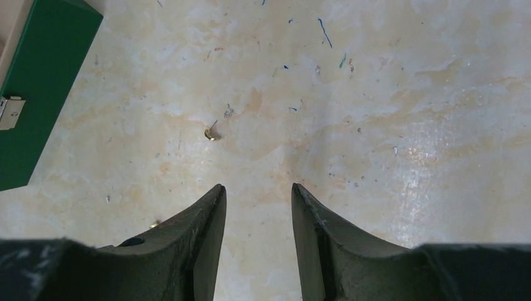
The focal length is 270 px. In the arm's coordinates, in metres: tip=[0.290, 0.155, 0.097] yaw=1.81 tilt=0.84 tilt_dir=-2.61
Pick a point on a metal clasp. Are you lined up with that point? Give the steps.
Metal clasp: pixel (11, 115)
Where the gripper would land, going straight down: (290, 169)
Error right in the image ≈ -0.253 m
Error up in the image ≈ 0.045 m
Image right, in the arm's axes = (cos(yaw), sin(yaw)) = (cos(1.81), sin(1.81)) = (-0.237, 0.972)
Image up, in the arm's axes = (-sin(yaw), cos(yaw)) = (-0.972, -0.237)
Move = error right × image right + error up × image up = -0.253 × (-0.237, 0.972) + 0.045 × (-0.972, -0.237) = (0.016, -0.257) m
New position = tip + move = (0.290, 0.155) + (0.016, -0.257) = (0.306, -0.102) m
Distance to move = √(0.016² + (-0.257)²) = 0.257 m
Lined up (within 0.02 m)? 0.257 ≥ 0.02, so no
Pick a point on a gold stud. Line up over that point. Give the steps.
Gold stud: pixel (211, 133)
Where the gripper would land, going straight down: (290, 169)
Error right in the image ≈ -0.073 m
Error up in the image ≈ 0.030 m
Image right, in the arm's axes = (cos(yaw), sin(yaw)) = (cos(1.81), sin(1.81)) = (-0.237, 0.972)
Image up, in the arm's axes = (-sin(yaw), cos(yaw)) = (-0.972, -0.237)
Move = error right × image right + error up × image up = -0.073 × (-0.237, 0.972) + 0.030 × (-0.972, -0.237) = (-0.012, -0.078) m
New position = tip + move = (0.290, 0.155) + (-0.012, -0.078) = (0.278, 0.077) m
Distance to move = √((-0.012)² + (-0.078)²) = 0.079 m
Lined up already (within 0.02 m)? 0.079 ≥ 0.02, so no
